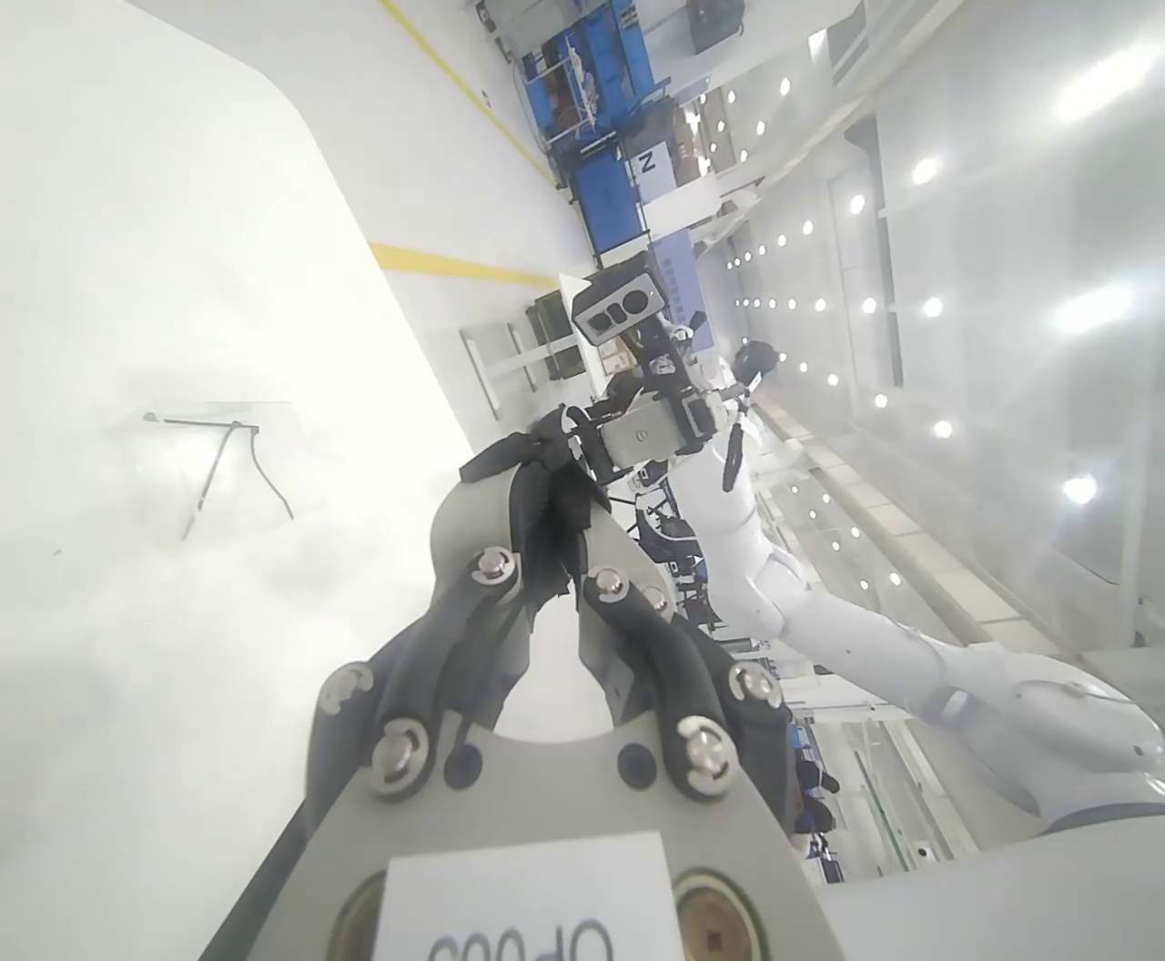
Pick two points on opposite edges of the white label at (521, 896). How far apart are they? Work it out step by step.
Actual span ≈ 3.3 cm
Edge pixels: (380, 896), (673, 896)
Apparent span = 673 - 380 = 293 px
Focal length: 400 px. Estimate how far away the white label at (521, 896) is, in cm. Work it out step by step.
Distance = focal length * actual span / apparent span = 400 * 3.3 / 293 = 4.5 cm
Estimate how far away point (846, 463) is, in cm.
602.8
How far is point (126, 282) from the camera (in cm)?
28.6
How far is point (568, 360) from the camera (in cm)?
302.1
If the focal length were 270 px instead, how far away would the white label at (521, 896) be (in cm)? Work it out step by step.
Distance = focal length * actual span / apparent span = 270 * 3.3 / 293 = 3.0 cm
